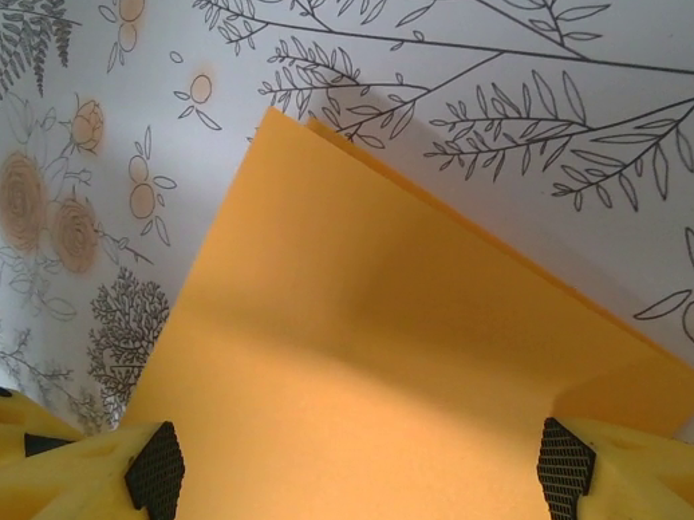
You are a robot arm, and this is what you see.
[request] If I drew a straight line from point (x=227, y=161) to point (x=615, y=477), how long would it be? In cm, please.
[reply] 11.5 cm.
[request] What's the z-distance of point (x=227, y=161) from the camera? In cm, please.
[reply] 14.3 cm.
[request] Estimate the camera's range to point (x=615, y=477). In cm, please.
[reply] 7.0 cm.
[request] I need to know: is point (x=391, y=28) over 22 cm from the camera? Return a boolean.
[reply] False
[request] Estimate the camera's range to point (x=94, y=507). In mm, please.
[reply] 66 mm.
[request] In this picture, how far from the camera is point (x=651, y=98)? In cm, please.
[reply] 8.6 cm.
